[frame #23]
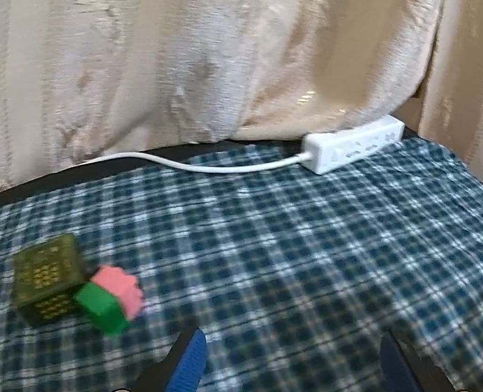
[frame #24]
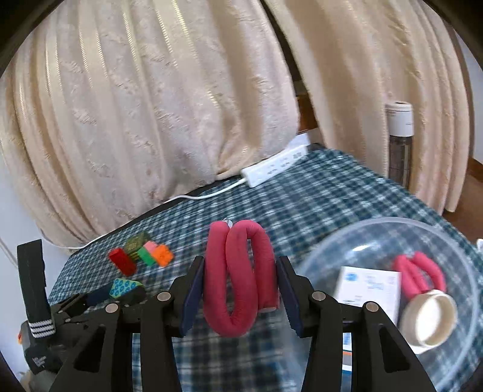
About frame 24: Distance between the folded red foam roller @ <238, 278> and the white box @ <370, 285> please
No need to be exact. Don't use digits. Thirteen centimetres.
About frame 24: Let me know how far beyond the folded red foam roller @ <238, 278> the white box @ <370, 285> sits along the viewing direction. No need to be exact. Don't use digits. Three centimetres.
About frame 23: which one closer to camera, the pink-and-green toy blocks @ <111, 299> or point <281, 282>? The pink-and-green toy blocks @ <111, 299>.
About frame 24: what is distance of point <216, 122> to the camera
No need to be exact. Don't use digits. Forty-three centimetres.
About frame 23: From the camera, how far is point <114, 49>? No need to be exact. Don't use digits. Thirty-five centimetres.
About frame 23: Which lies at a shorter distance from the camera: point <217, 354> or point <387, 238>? Point <217, 354>.
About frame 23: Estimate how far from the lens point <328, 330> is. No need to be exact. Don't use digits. Twenty-three centimetres.
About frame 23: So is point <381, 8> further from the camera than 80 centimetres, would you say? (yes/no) No.
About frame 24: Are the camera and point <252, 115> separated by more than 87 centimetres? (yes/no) No.
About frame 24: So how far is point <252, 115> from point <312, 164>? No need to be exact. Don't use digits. Nineteen centimetres.
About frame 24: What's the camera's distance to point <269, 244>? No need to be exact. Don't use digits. Twelve centimetres.
